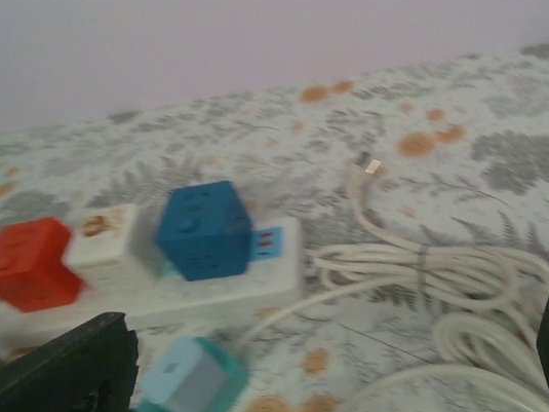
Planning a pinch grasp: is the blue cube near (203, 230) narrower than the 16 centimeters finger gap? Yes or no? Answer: yes
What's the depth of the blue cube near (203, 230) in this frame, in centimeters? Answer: Estimated at 34.2 centimeters.
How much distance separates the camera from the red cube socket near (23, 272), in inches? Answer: Its depth is about 14.3 inches.
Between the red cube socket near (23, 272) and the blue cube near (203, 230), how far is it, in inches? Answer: Somewhere around 6.4 inches.
